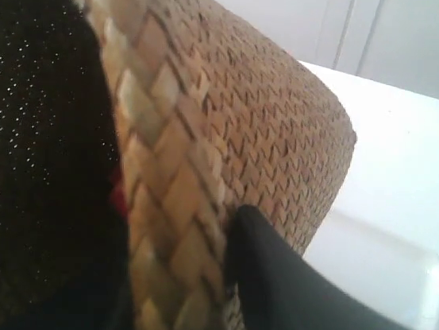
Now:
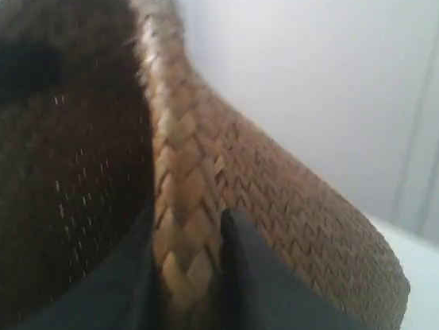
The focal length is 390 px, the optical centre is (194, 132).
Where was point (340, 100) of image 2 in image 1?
out of view
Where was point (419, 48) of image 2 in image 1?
out of view
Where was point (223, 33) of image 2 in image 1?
out of view
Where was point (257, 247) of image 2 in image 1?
on the gripper
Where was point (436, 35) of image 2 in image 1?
out of view
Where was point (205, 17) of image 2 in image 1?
out of view
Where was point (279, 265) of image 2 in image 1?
on the gripper
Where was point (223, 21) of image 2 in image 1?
out of view
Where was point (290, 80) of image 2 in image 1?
out of view
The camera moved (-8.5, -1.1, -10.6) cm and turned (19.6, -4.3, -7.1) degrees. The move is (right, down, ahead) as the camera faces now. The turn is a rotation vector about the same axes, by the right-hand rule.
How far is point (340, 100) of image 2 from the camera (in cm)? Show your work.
In image 1: out of view, so can't triangulate
Estimated depth ≈ 113.1 cm
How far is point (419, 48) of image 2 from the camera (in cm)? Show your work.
In image 1: out of view, so can't triangulate
Estimated depth ≈ 94.9 cm
